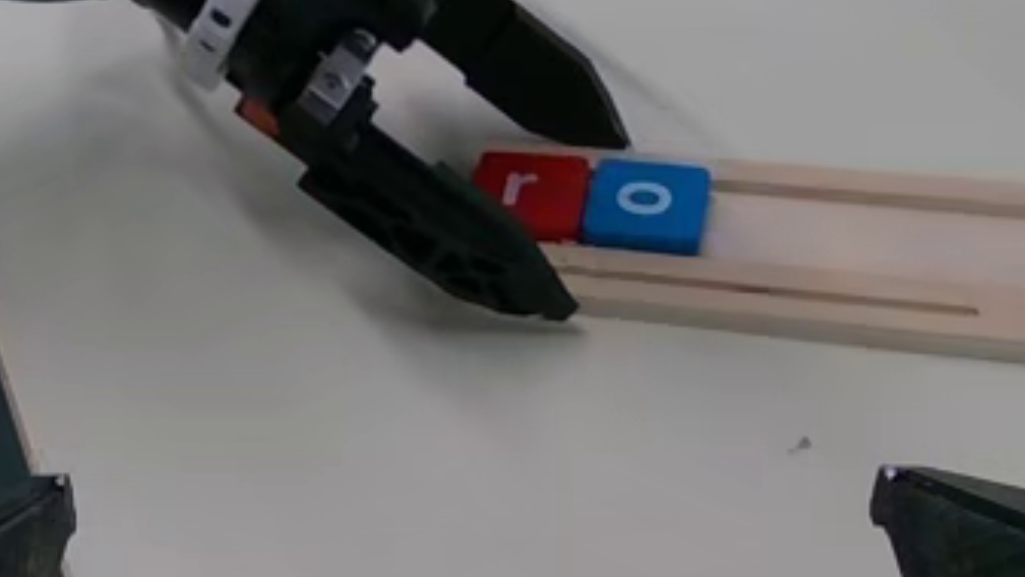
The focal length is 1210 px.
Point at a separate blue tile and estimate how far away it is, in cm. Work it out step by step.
Pixel: (648, 209)
Opposite edges: (589, 200), (707, 213)
Apparent size = √((707 - 589)² + (213 - 200)²) = 119 px
Physical size ≈ 3.0 cm
Distance from the camera = focal length · physical size / apparent size = 1210 · 3.0 / 119 = 30.5 cm
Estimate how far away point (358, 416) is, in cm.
28.2
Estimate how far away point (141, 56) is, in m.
0.39
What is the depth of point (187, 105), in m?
0.37
